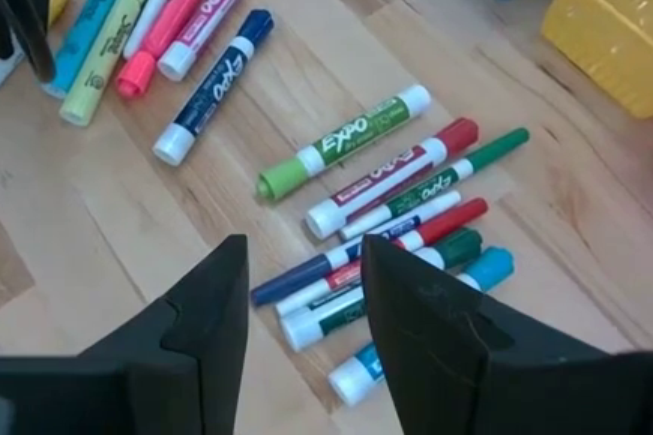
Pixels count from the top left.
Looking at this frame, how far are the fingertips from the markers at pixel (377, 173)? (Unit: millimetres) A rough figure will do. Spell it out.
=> One hundred eighty-two millimetres.
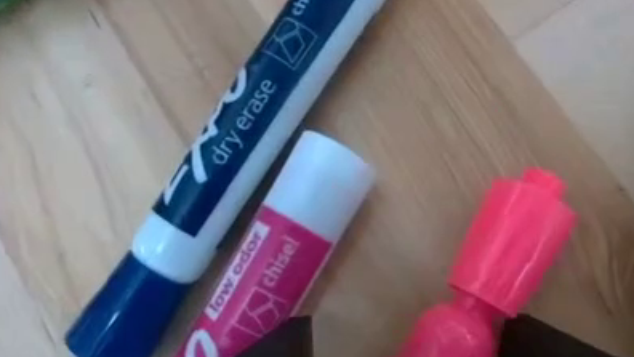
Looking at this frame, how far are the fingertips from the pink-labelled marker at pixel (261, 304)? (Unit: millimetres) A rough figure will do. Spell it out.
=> Thirty-three millimetres.
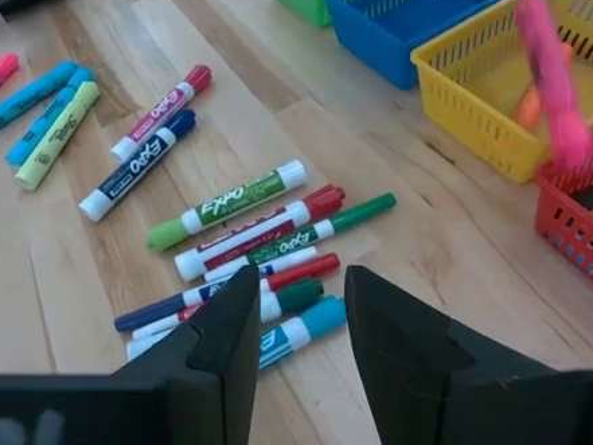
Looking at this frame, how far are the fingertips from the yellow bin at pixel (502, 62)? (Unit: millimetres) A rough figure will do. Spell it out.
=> Three hundred twenty-two millimetres.
